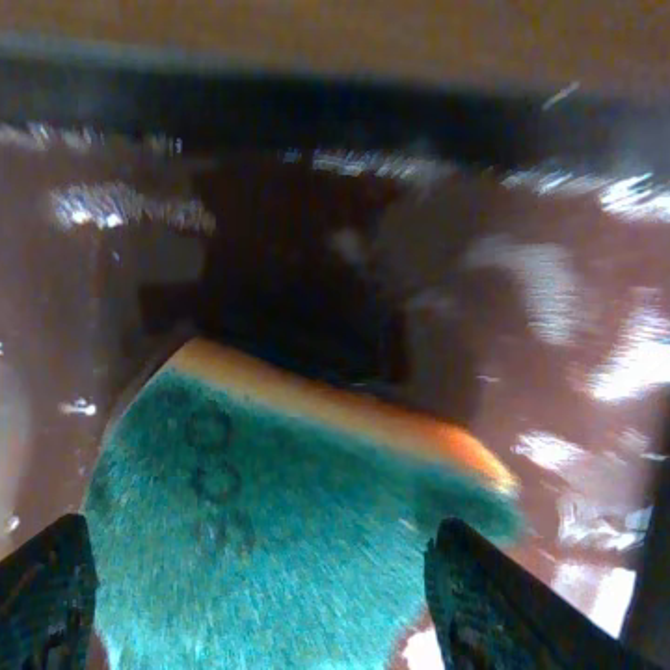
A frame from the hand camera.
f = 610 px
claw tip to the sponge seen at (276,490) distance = 10 millimetres.
